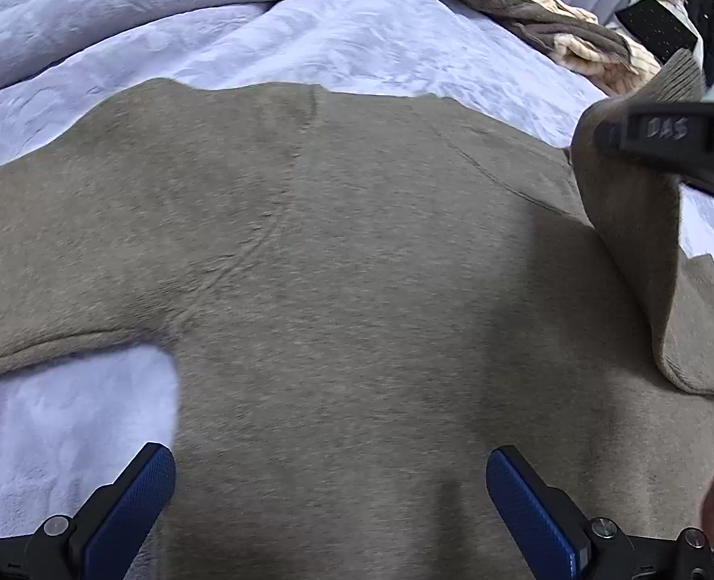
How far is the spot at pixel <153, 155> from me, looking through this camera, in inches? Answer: 6.1
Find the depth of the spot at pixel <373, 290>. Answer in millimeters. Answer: 159
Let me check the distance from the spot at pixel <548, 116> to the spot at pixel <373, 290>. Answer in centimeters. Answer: 31.3
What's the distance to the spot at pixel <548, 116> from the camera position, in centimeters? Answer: 32.3
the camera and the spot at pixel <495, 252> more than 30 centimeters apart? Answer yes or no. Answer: no
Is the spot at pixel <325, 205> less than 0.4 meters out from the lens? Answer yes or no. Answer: yes
